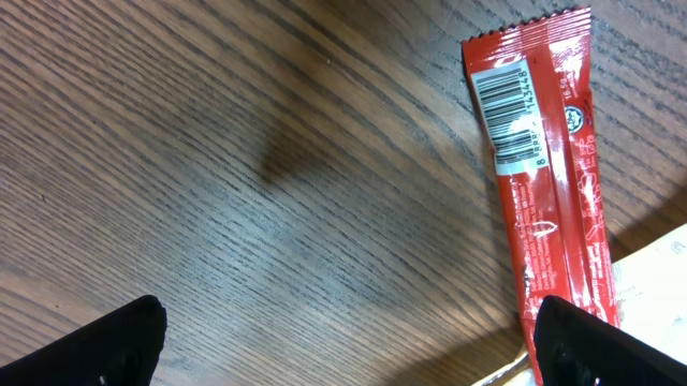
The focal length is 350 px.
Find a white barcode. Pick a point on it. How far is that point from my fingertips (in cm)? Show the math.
Where the fingertips would meet: pixel (341, 317), depth: about 9.5 cm
White barcode: pixel (505, 89), depth: about 10.3 cm
Forward = object depth - fingertip depth = 10.3 - 9.5 = 0.8 cm
Right of the fingertips: about 4.9 cm
Down from the fingertips: about -6.5 cm
Straight-line distance = sqrt(forward^2 + right^2 + down^2) = sqrt(0.8^2 + 4.9^2 + (-6.5)^2) = 8.2 cm
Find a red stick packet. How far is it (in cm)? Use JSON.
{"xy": [528, 60], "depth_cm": 10.0}
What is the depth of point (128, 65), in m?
0.12
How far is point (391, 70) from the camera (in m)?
0.11
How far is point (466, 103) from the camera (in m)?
0.11
